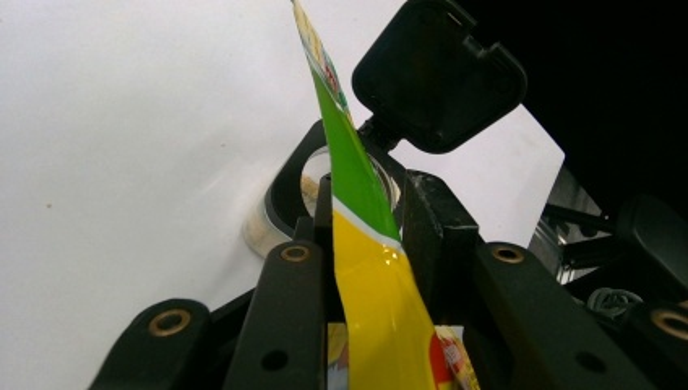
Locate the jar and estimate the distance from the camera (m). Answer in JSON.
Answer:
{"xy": [284, 212], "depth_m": 0.179}

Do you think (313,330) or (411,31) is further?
(411,31)

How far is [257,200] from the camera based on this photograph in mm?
255

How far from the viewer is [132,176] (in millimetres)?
224

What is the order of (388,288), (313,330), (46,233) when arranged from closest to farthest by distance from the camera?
(313,330), (388,288), (46,233)

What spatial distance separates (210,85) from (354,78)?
0.426 feet

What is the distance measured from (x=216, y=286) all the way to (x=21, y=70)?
17.9 centimetres

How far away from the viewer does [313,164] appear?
0.19 metres

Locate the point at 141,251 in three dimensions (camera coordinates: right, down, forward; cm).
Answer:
(-12.4, 3.4, 21.4)

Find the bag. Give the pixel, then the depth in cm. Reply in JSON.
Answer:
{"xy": [365, 268], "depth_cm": 8.2}

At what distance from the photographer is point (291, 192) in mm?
183

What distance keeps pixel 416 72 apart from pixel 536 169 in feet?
0.96

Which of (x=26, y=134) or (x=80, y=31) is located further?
(x=80, y=31)

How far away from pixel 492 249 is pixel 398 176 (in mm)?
135

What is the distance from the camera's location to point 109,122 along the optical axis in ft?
0.75

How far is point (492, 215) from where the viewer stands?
354 mm

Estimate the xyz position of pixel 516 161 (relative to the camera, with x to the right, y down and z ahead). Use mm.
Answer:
(194, -38, 395)

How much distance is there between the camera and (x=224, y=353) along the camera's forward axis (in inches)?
2.60

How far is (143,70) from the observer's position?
0.25 m
